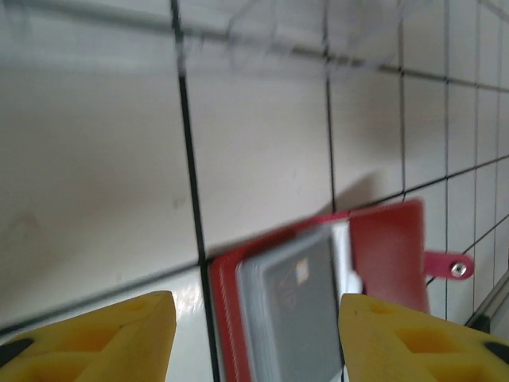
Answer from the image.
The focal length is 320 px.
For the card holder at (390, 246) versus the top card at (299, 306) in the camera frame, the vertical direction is up.
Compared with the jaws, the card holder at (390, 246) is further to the right in the image.
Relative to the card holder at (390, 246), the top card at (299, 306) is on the left in the image.
